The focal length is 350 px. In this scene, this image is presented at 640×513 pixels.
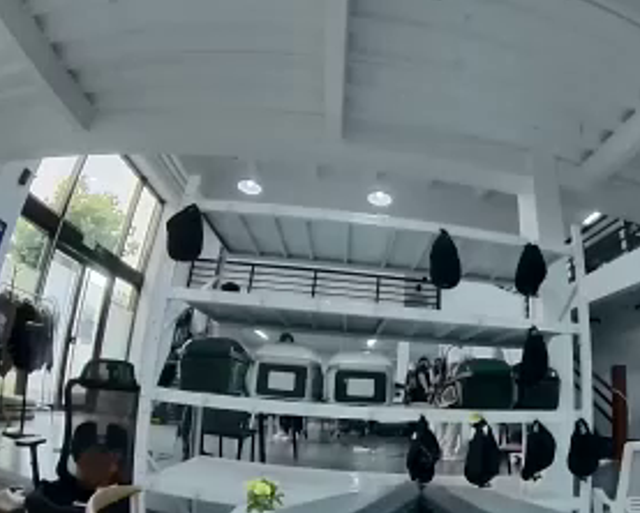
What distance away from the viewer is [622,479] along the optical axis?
0.955m

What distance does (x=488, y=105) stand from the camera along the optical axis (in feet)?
6.711

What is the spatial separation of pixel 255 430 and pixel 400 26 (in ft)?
9.592

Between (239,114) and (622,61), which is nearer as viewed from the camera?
(622,61)

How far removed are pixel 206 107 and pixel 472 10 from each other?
1.825 m

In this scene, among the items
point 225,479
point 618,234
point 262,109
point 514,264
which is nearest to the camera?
point 225,479

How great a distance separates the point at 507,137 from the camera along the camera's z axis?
224.1 centimetres

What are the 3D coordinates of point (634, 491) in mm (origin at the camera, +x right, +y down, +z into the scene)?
(1353, 1024, 906)

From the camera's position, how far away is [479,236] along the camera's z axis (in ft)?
5.000

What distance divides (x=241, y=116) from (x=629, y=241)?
5.083m

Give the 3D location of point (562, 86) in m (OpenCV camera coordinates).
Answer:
(1.394, -1.112, 1.732)

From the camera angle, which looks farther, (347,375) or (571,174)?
(571,174)

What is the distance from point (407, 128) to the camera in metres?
2.389

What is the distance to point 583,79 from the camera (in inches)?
64.39

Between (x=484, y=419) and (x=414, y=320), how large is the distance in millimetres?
510

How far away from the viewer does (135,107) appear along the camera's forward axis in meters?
2.558

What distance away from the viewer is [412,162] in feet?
7.715

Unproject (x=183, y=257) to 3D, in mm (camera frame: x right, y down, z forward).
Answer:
(-594, -4, 1548)

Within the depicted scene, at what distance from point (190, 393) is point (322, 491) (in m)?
0.680

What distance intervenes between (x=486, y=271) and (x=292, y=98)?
5.542 feet

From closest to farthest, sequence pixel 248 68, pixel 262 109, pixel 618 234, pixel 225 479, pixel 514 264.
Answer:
1. pixel 225 479
2. pixel 514 264
3. pixel 248 68
4. pixel 262 109
5. pixel 618 234

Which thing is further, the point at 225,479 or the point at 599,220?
the point at 599,220

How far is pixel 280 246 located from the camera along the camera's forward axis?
2017 millimetres
